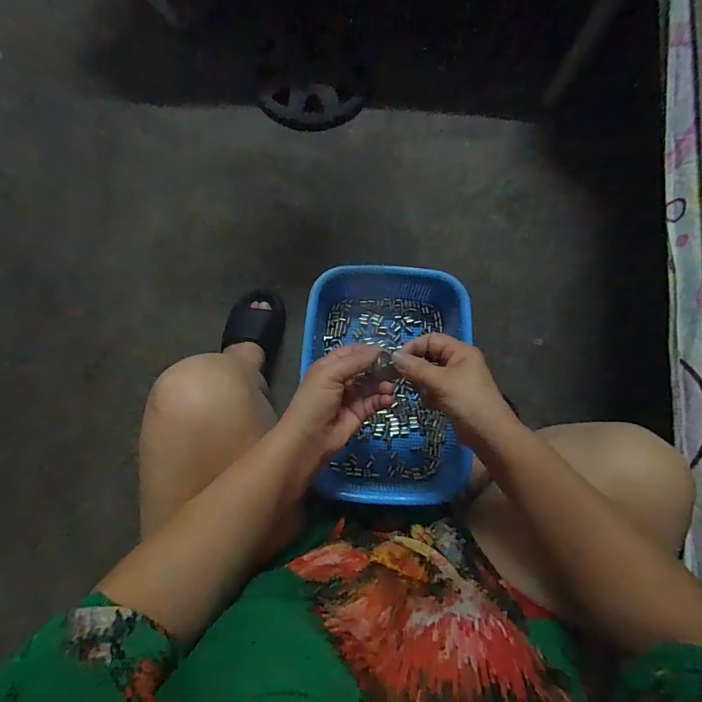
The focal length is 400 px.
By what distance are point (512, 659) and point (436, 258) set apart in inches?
32.67

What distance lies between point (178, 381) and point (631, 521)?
39.3cm

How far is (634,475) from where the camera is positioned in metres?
0.35

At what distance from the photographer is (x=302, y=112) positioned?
0.95 metres

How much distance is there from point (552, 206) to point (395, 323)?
0.56 metres

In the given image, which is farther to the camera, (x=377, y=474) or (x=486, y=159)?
(x=486, y=159)

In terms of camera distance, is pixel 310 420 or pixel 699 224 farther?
pixel 699 224

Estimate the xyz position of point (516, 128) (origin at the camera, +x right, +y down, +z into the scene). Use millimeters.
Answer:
(376, -506, 906)

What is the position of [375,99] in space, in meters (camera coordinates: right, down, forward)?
(0.059, -0.605, 0.961)

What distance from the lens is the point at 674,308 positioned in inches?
19.02

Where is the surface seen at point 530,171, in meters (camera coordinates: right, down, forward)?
(0.405, -0.405, 0.900)

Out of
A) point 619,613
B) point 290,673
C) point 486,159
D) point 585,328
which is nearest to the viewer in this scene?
point 290,673

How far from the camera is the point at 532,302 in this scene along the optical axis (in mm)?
883

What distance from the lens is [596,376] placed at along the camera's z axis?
2.548 ft

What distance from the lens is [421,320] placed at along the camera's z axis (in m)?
0.57

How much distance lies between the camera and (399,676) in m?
0.23

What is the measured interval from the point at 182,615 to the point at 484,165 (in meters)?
1.00

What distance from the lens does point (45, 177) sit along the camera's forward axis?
0.94 m

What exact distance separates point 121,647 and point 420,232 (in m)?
0.91

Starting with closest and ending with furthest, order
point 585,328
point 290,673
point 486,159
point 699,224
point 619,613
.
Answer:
point 290,673 < point 619,613 < point 699,224 < point 585,328 < point 486,159

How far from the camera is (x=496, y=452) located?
0.34 metres

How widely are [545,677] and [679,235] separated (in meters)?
0.51

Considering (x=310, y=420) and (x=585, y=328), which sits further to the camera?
(x=585, y=328)
